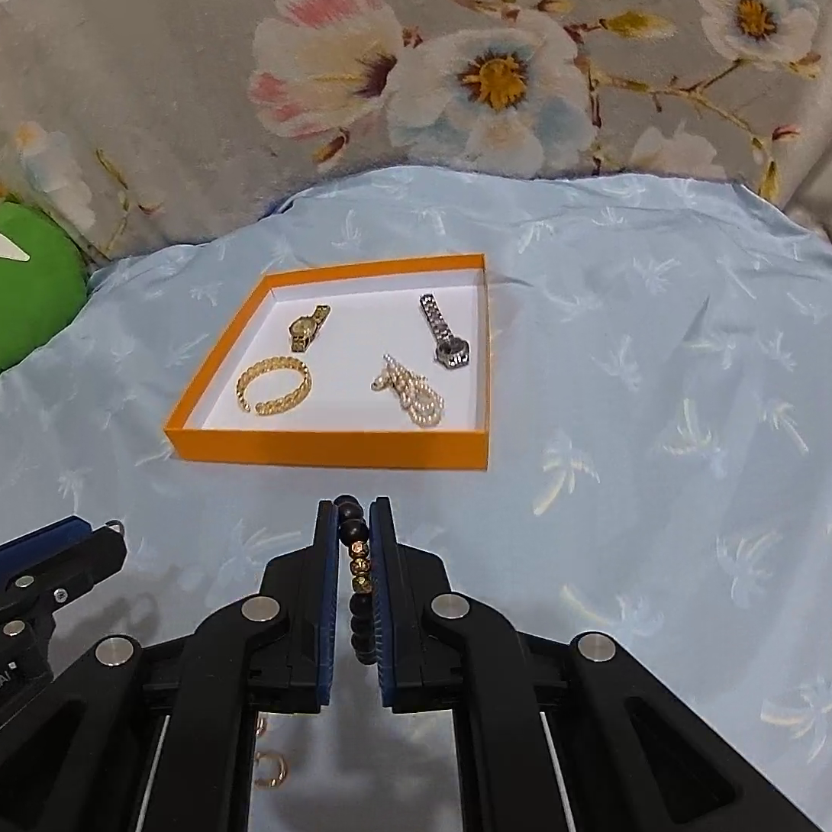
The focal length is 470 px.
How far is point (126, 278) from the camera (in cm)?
55.8
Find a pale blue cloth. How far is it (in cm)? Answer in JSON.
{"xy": [723, 478], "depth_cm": 20.2}
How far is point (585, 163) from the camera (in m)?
0.43
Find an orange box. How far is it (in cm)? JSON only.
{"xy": [345, 367], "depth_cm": 35.2}
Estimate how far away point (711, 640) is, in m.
0.14
